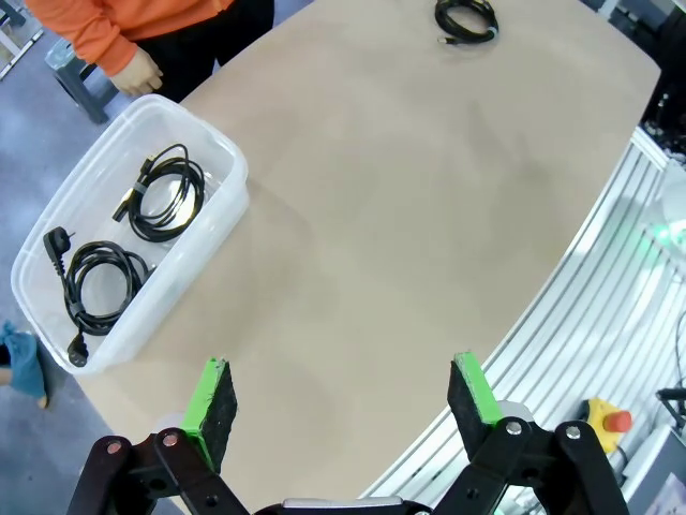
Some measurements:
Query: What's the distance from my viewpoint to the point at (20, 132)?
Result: 1.670 metres
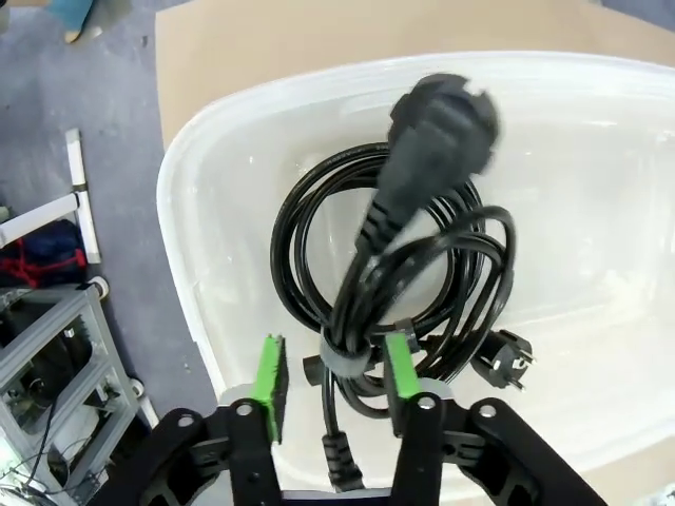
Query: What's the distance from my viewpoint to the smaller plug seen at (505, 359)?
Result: 0.219 metres
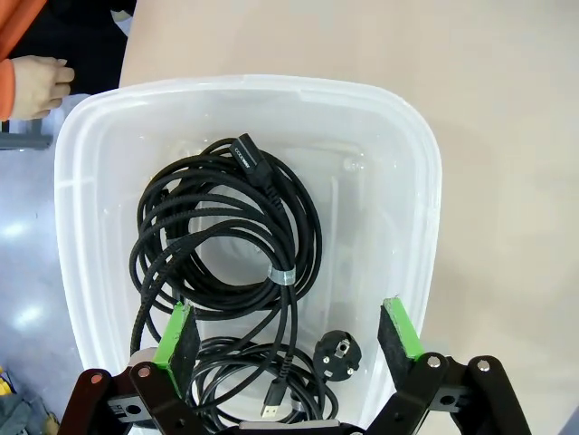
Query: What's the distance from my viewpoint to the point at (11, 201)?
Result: 1.445 metres
